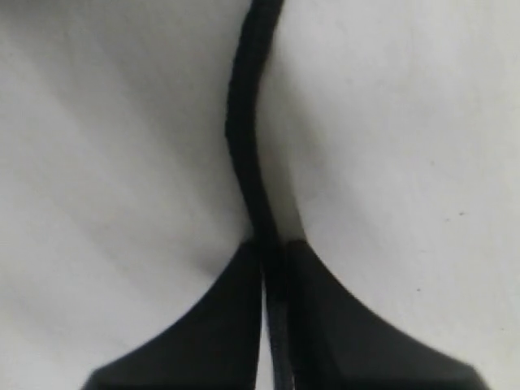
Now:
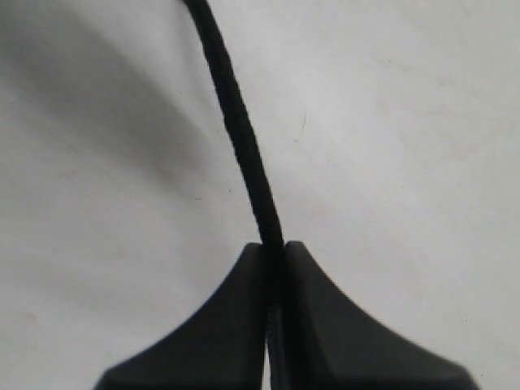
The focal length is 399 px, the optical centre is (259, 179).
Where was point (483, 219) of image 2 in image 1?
out of view
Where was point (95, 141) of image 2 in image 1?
[305, 188]
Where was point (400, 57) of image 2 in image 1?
out of view
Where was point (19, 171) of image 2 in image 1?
[203, 196]
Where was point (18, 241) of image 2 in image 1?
[162, 271]
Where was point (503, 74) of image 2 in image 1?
out of view
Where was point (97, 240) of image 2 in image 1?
hidden
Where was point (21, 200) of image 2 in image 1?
[189, 228]
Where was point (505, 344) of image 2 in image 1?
out of view
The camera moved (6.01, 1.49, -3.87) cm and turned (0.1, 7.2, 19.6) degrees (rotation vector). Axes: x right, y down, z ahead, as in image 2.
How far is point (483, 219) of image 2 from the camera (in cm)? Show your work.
Match in image 1: out of view, so can't triangulate
Depth: about 24.9 cm
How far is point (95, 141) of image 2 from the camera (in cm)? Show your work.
Match in image 1: (305, 188)
Lens distortion: small
With the camera's turn undone = (305, 188) rotated by (-0.1, -7.2, -19.6) degrees = (256, 181)
Disparity in x = 256 - 95 = 161 px
Pixels from centre = 256 - 259 = -3 px
Depth = (focal length * move right - pixels from centre * move ahead) / disparity = (399 * 6.01 - (-3) * (-3.87)) / 161 = (2397.99 - 11.61) / 161 = 2386.38 / 161 = 14.8 cm
